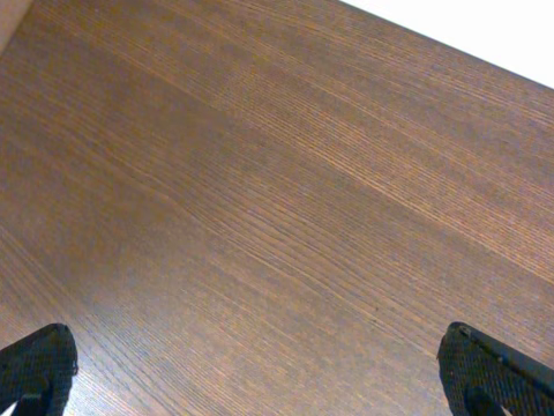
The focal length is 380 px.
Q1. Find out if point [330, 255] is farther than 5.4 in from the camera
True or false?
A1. True.

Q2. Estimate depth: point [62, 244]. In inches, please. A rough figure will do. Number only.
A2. 14

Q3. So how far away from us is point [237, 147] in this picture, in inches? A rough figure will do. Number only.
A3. 14

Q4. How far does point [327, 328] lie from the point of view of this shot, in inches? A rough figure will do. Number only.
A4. 13

